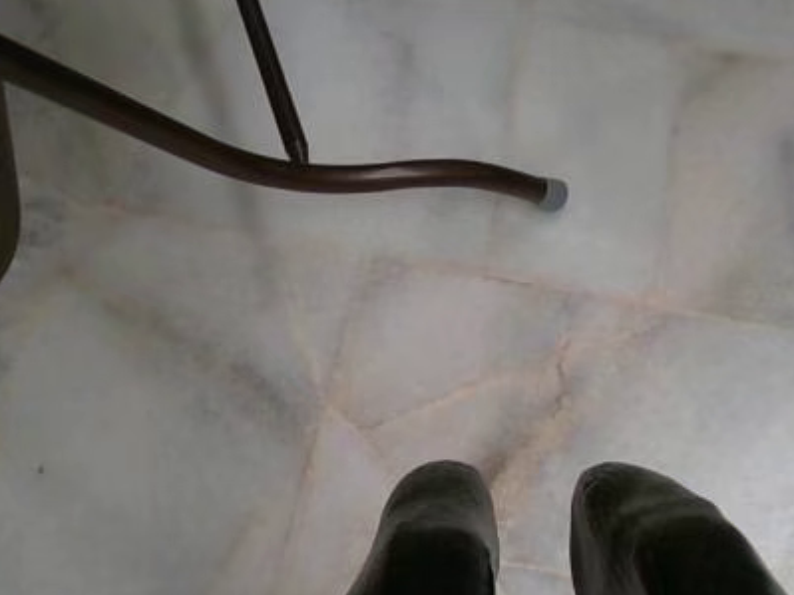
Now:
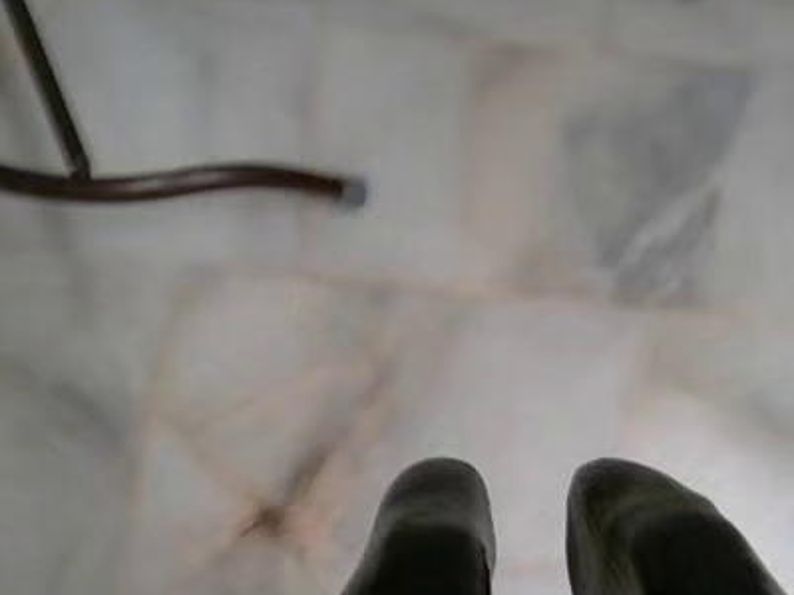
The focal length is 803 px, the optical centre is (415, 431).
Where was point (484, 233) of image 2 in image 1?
[683, 249]
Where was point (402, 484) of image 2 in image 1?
on the gripper
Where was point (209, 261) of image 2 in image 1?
[397, 255]
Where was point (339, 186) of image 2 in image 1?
[537, 188]
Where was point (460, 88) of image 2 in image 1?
[667, 94]
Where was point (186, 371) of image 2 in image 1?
[367, 363]
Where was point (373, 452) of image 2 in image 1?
[555, 466]
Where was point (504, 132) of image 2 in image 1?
[711, 143]
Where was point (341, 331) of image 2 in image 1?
[528, 338]
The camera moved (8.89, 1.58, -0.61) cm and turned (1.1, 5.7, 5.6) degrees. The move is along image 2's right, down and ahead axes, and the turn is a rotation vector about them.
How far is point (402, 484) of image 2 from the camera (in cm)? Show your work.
Same point in image 1: it moves with the camera, so can't triangulate
Estimated depth ≈ 8.9 cm
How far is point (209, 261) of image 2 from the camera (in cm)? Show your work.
Same point in image 1: (397, 255)
Lens distortion: small
Corrected for the turn = (397, 255) rotated by (-1.1, -5.7, -5.6) degrees = (301, 276)
Parallax in x = 301 - 209 = 92 px
Pixels from centre = 301 - 415 = -114 px
Depth = (focal length × move right - pixels from centre × move ahead) / parallax = (803 × 8.89 - (-114) × (-0.61)) / 92 = (7138.67 - 69.54) / 92 = 7069.13 / 92 = 76.8 cm
